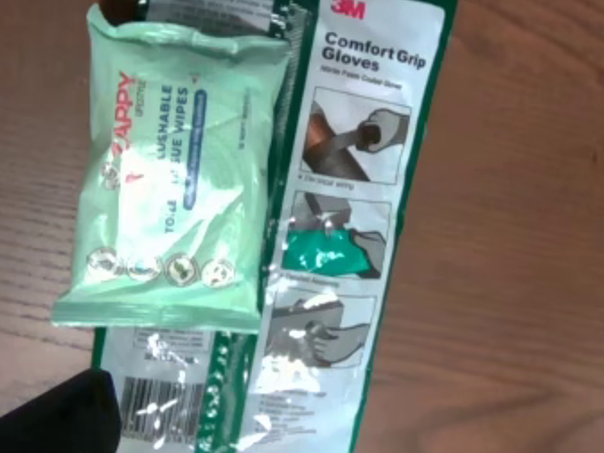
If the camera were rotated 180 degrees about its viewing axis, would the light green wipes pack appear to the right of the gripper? Yes
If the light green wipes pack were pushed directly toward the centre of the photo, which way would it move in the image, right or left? Right
